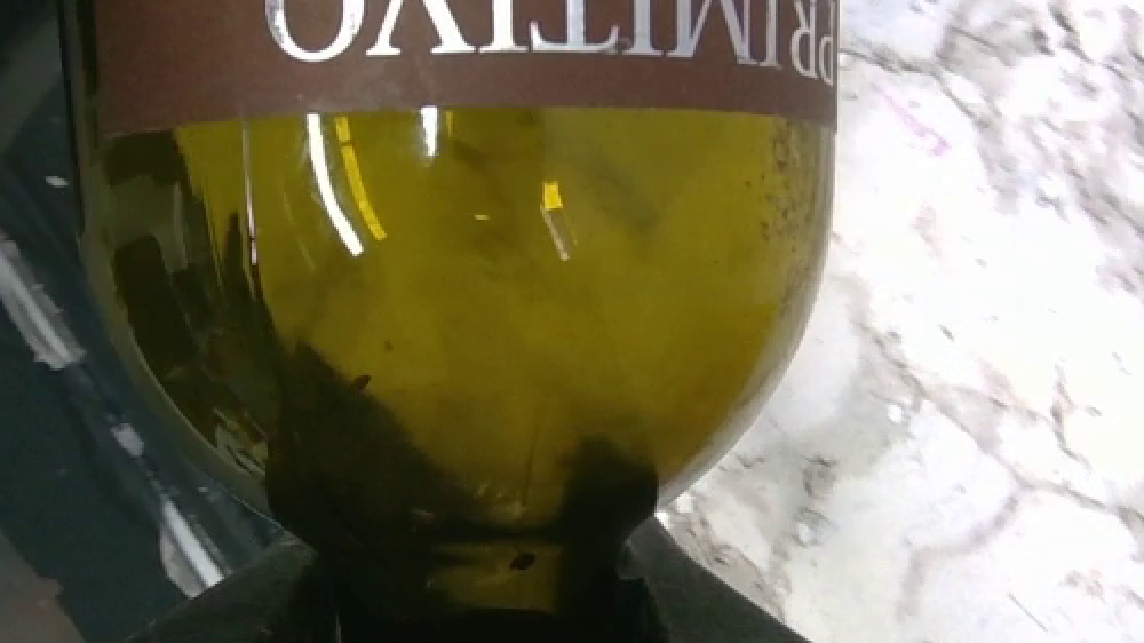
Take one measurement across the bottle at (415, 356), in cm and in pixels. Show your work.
True size ~ 6.8 cm
Edge pixels: (126, 356), (788, 356)
Apparent size = 788 - 126 = 662 px
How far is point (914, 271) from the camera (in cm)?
27.7
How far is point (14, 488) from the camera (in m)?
0.338
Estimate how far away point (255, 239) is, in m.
0.085
